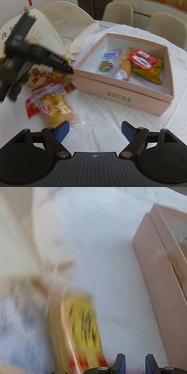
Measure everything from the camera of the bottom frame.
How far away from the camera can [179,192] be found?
0.778 metres

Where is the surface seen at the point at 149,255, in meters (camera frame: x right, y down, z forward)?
(0.064, -0.031, 0.221)

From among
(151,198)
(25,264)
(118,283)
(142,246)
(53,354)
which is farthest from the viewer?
(151,198)

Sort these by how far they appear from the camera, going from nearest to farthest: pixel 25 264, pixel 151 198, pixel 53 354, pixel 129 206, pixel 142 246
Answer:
1. pixel 53 354
2. pixel 25 264
3. pixel 142 246
4. pixel 129 206
5. pixel 151 198

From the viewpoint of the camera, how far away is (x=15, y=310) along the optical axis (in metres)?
0.173

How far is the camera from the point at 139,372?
0.155m

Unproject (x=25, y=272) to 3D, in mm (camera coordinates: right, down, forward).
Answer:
(-69, -9, 188)

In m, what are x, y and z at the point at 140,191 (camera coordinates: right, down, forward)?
(0.093, -0.201, 0.395)

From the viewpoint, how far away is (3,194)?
31.4 centimetres

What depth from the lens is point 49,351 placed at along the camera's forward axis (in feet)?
0.507

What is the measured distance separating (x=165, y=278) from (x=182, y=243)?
0.105 m

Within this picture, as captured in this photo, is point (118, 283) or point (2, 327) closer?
point (2, 327)

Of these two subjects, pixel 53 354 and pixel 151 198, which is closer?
pixel 53 354

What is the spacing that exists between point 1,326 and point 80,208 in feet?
0.684

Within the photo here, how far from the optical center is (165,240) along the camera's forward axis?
7.61 inches

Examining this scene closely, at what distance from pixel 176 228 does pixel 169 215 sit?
0.087 feet

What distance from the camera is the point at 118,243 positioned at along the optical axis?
26.0cm

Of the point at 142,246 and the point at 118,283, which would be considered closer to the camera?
the point at 118,283

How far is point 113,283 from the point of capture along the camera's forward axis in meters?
0.215

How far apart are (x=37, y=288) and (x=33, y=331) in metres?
0.045

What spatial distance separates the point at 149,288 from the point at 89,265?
0.239 ft

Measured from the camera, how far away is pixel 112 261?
0.777 ft

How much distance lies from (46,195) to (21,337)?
0.743 ft
